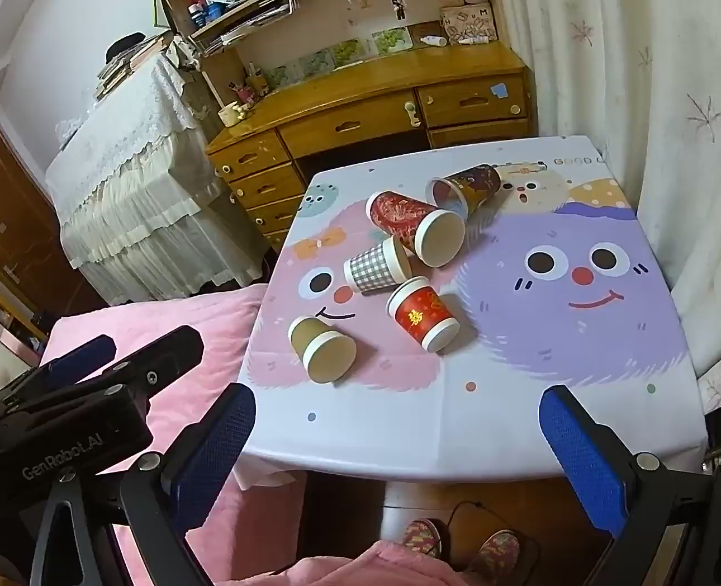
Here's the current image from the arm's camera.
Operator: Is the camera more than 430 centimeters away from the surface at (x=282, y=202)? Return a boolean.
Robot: False
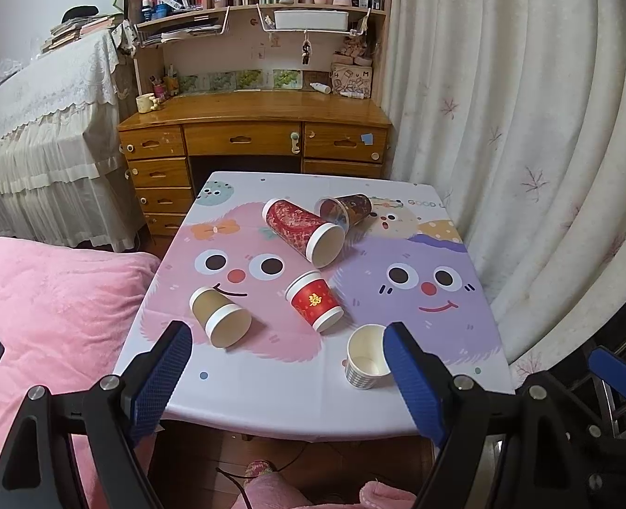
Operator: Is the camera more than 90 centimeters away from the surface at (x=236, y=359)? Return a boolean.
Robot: False
